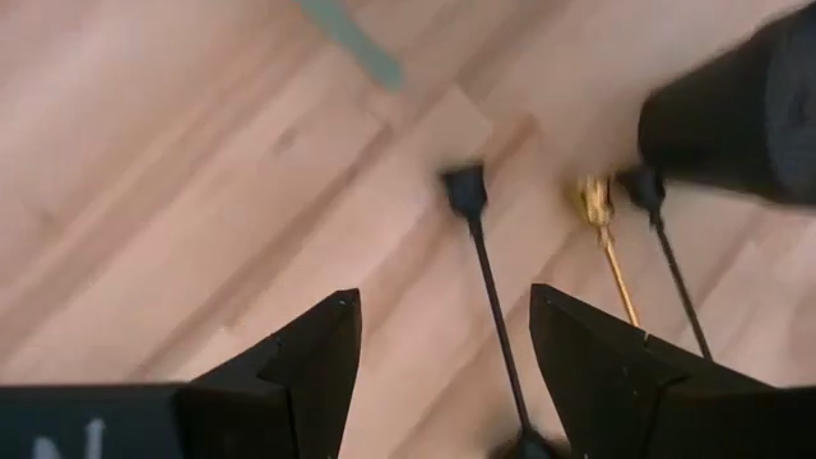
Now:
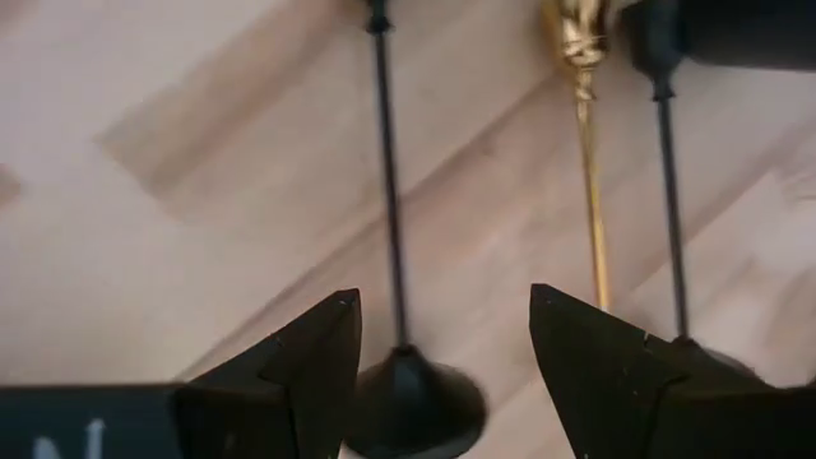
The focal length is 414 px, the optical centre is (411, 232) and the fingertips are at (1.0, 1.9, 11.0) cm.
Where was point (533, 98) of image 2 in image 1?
[571, 244]
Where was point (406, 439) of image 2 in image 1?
out of view
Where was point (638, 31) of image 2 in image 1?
[631, 183]
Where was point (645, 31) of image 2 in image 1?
[636, 184]
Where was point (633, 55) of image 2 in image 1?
[630, 196]
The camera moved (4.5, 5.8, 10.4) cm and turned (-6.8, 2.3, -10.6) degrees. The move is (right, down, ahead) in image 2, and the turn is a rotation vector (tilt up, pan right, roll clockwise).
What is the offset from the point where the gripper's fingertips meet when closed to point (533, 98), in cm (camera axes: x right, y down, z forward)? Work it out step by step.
Match in image 1: (571, 244)
Lens distortion: small
Without the rotation = (571, 244) rotated by (6.8, -2.3, 10.6) degrees = (552, 223)
Disparity in y = 223 − 98 = 125 px
Pixels from centre = 223 − 232 = -9 px
Depth = (focal length × move down − pixels from centre × move ahead) ÷ disparity = (414 × 5.8 − (-9) × 10.4) ÷ 125 = (2401.2 − (-93.6)) ÷ 125 = 2494.8 ÷ 125 = 20.0 cm
Right of the camera = (x − centre x) × depth ÷ focal length = (533 − 411) × 20.0 ÷ 414 = 5.9 cm
Down from the camera = (y − centre y) × depth ÷ focal length = (98 − 232) × 20.0 ÷ 414 = -6.5 cm
From the fingertips = (right, down, depth) − fingertips = (5.9, -6.5, 20.0) − (1.0, 1.9, 11.0) = (4.9, -8.4, 9.0) cm
Is that point where the fingertips would close? no
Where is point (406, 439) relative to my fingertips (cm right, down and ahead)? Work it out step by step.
Match in image 1: out of view, so can't triangulate
Depth ≈ 16.4 cm
Right of the camera = (x − centre x) × depth ÷ focal length = (406 − 411) × 16.4 ÷ 414 = -0.2 cm
Down from the camera = (y − centre y) × depth ÷ focal length = (439 − 232) × 16.4 ÷ 414 = 8.2 cm
From the fingertips = (right, down, depth) − fingertips = (-0.2, 8.2, 16.4) − (1.0, 1.9, 11.0) = (-1.2, 6.3, 5.4) cm
Is that point where the fingertips would close? no
